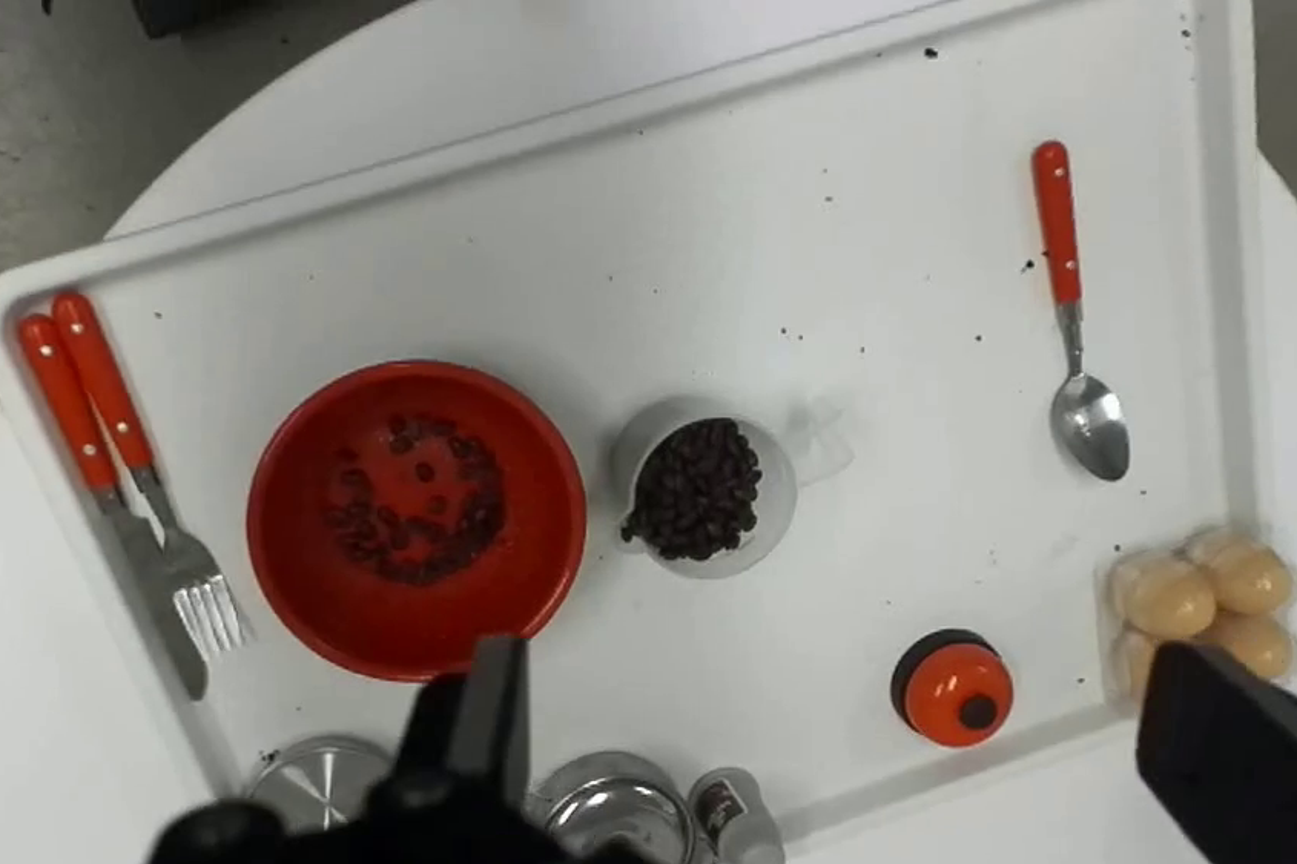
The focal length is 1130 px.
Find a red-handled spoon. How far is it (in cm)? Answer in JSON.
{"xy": [1065, 292], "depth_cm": 62.6}
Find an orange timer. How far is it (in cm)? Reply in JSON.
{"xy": [957, 694], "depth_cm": 65.4}
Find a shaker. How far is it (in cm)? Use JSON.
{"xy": [739, 826], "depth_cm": 63.8}
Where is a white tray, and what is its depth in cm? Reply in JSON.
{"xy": [587, 129], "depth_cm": 54.8}
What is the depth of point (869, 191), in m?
0.594
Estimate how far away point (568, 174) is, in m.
0.564
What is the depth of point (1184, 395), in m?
0.663
